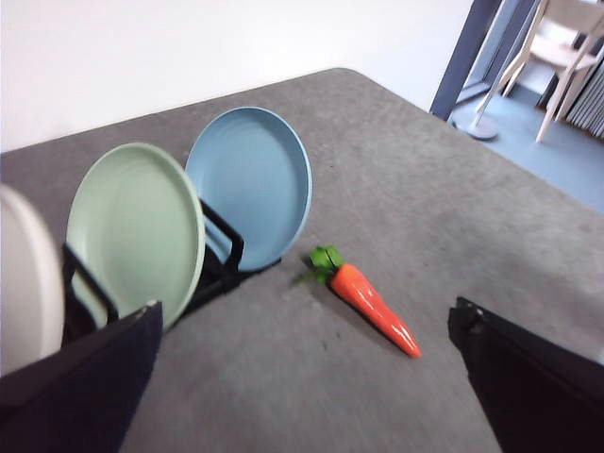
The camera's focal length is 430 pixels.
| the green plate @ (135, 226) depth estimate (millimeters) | 477 |
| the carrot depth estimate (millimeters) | 548 |
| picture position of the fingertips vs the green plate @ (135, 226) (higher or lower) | lower |
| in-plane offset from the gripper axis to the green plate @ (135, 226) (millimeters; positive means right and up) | -192, -94 |
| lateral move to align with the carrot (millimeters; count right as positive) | +48 |
